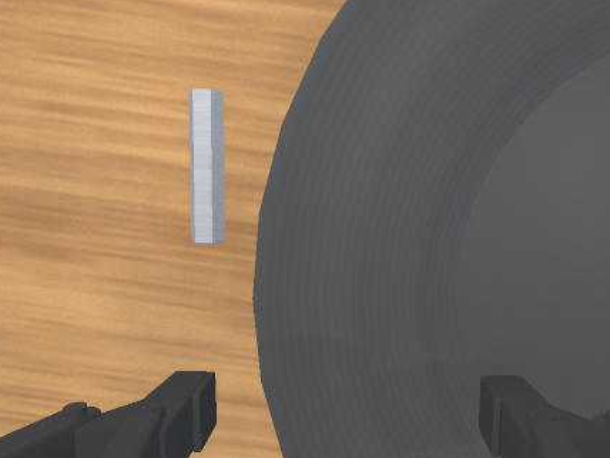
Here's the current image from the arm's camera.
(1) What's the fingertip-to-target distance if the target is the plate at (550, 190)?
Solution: approximately 79 millimetres
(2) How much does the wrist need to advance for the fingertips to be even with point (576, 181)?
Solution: approximately 11 millimetres
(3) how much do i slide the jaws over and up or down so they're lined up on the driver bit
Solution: left 37 millimetres, then up 62 millimetres
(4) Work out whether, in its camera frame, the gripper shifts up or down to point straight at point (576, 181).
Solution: up
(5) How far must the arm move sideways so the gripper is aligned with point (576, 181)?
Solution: right 62 millimetres
